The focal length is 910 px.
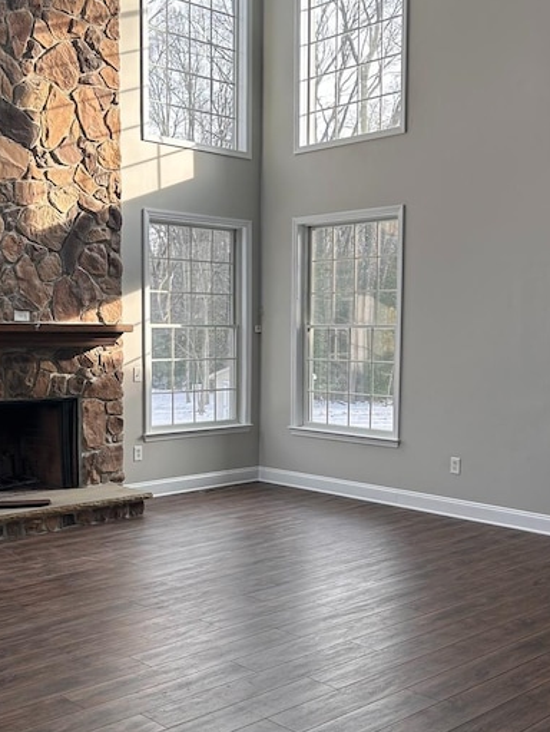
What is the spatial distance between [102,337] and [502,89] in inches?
129

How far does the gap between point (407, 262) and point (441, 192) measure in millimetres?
571

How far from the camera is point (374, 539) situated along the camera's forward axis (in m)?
5.92

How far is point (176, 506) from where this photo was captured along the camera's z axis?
22.9 feet

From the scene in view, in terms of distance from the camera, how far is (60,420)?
676cm

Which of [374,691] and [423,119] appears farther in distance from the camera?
[423,119]

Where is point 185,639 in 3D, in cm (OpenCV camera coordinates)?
(-40, 121, 398)

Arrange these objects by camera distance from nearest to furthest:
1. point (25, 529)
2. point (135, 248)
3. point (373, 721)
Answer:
point (373, 721) < point (25, 529) < point (135, 248)

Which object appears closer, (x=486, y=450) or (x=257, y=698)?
(x=257, y=698)

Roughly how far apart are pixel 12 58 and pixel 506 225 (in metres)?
3.60

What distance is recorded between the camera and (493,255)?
6357 mm

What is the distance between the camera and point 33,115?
6457mm

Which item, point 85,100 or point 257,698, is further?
point 85,100

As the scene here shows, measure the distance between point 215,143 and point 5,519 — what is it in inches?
146

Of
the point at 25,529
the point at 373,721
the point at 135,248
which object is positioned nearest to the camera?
the point at 373,721

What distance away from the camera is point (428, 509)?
6.78 metres

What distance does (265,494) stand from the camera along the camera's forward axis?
24.6ft

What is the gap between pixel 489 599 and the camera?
4638 millimetres

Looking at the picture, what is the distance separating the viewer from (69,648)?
3.84 metres

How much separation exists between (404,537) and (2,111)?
400 centimetres

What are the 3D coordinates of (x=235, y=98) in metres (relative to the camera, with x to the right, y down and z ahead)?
(-0.34, -2.32, 7.94)

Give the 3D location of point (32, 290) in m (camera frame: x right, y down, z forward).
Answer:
(-1.74, -0.54, 6.46)

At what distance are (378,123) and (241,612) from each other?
4267 mm
